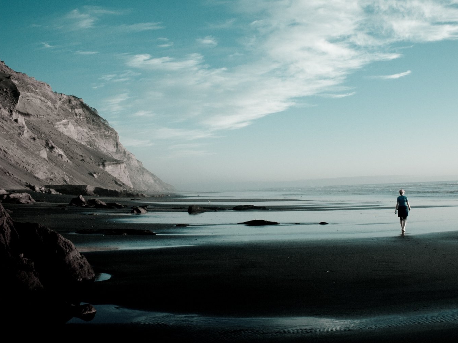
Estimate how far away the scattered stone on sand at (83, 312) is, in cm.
527.7
